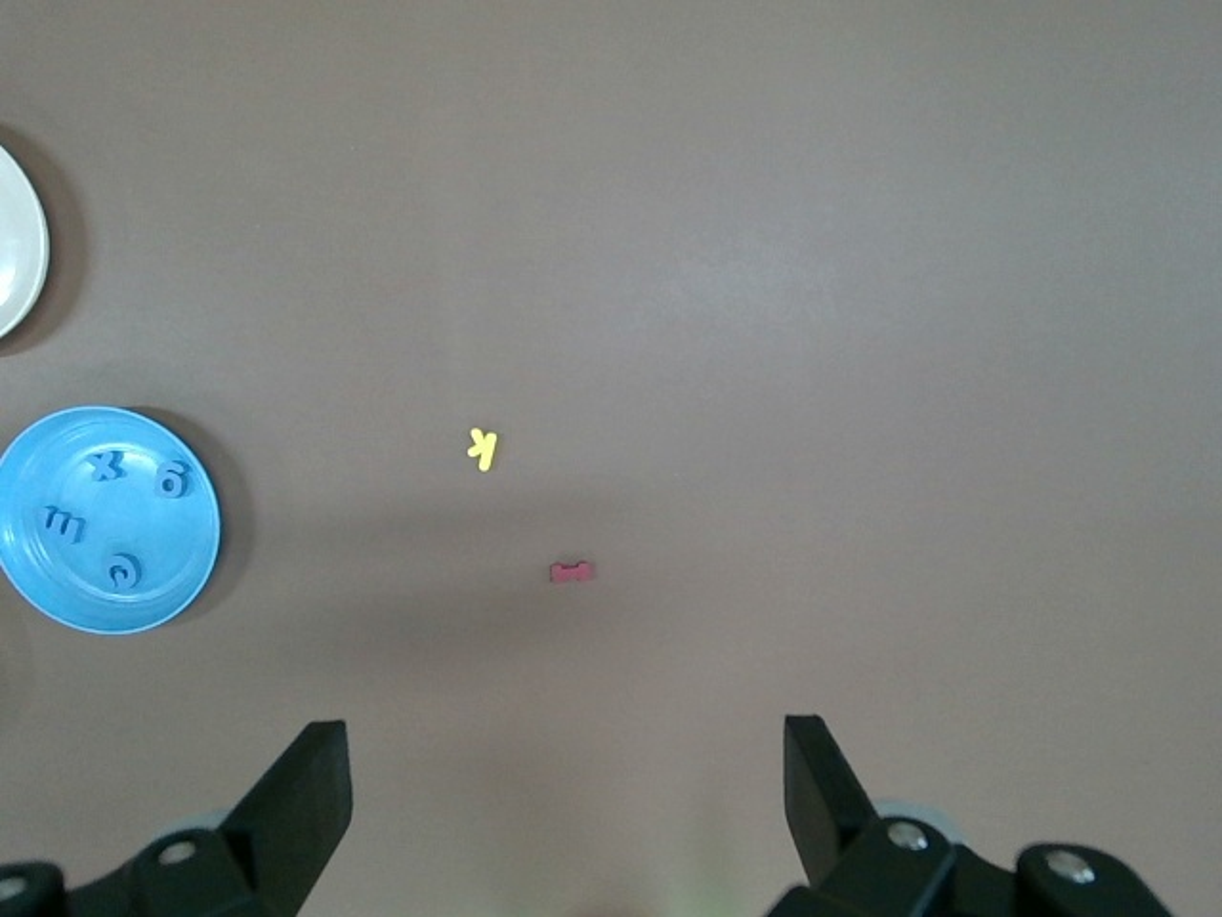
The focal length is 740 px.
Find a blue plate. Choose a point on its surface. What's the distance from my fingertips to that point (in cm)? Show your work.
Where the fingertips would meet: at (566, 730), depth ≈ 16.4 cm
Blue plate: at (107, 501), depth ≈ 64.2 cm
Forward = object depth - fingertip depth = 64.2 - 16.4 = 47.8 cm
Right of the fingertips ≈ -43.4 cm
Down from the fingertips ≈ -2.5 cm
Distance = √(forward² + right² + down²) = √(47.8² + (-43.4)² + (-2.5)²) = 64.6 cm
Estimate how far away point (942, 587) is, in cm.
65.1
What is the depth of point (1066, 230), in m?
0.612
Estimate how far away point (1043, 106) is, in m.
0.601
